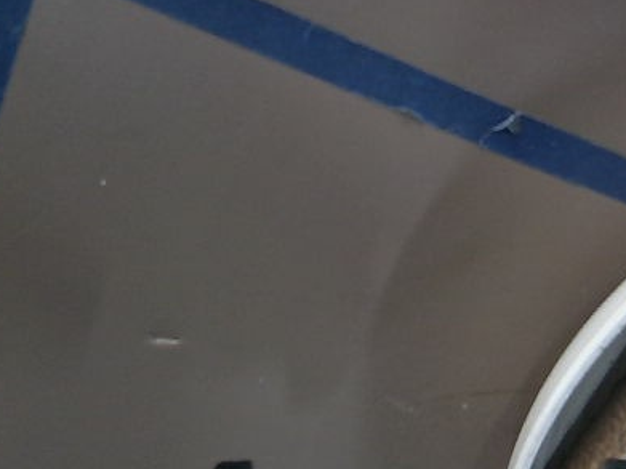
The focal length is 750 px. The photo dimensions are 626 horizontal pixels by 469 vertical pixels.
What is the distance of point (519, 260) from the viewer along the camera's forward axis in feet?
0.588

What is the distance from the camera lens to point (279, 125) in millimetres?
162

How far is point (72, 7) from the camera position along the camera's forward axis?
0.149 m

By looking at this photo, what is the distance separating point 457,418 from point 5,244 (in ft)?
0.391

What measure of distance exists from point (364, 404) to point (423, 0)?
0.102m

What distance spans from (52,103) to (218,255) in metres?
0.048

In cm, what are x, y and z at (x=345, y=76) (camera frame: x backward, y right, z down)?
(-15.8, 0.7, -3.4)

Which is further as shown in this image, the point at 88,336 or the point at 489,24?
the point at 88,336

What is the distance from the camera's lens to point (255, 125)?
0.162 m

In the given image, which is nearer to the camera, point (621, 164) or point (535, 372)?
point (621, 164)

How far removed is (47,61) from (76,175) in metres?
0.025

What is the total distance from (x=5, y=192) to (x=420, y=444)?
12.1 cm

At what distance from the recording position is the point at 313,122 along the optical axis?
6.38 inches

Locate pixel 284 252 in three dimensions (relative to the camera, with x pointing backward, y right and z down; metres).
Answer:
(-0.176, -0.007, 0.004)

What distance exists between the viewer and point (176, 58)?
155 millimetres

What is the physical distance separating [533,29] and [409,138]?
3.5 centimetres

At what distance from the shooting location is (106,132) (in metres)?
0.161

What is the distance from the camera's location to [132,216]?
0.557 ft

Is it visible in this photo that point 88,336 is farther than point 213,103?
Yes

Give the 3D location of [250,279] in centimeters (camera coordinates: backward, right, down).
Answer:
(-17.8, -1.5, 1.1)

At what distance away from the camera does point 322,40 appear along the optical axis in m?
0.155
